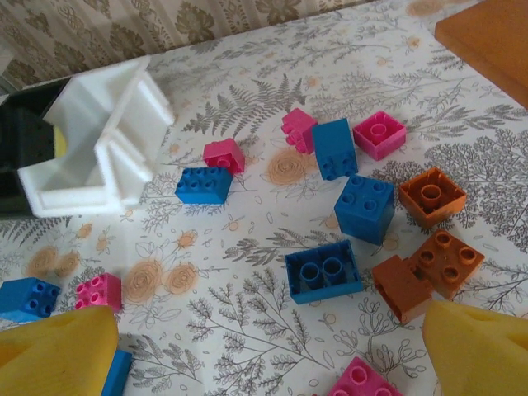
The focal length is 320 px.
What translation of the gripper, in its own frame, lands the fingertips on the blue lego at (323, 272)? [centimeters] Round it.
4 cm to the right, 8 cm down, 12 cm forward

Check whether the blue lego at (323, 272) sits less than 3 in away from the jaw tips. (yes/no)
No

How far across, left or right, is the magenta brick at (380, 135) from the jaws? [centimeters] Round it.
10 cm to the right

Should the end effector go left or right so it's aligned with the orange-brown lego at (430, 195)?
Right

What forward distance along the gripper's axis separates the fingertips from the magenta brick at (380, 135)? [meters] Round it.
0.20 m

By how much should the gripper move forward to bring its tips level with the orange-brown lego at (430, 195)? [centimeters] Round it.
14 cm

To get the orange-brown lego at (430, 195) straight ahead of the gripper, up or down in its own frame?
Down

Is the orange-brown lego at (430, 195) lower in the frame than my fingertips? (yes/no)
No

